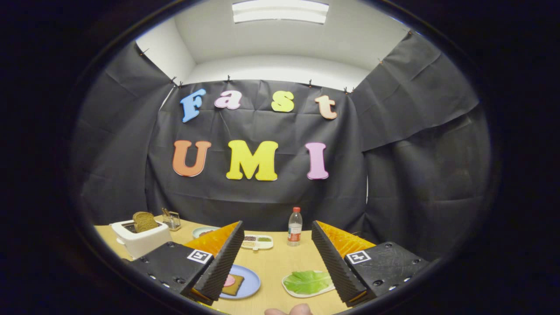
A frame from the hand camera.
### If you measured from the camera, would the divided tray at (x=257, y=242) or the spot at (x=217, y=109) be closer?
The divided tray at (x=257, y=242)

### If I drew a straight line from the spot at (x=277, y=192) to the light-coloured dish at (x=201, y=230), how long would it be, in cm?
56.2 centimetres

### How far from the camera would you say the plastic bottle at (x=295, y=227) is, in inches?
22.1 inches

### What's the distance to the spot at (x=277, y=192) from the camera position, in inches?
36.2 inches

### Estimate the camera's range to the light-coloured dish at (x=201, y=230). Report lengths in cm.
56.4 centimetres

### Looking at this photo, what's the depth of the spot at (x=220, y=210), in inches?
32.4 inches

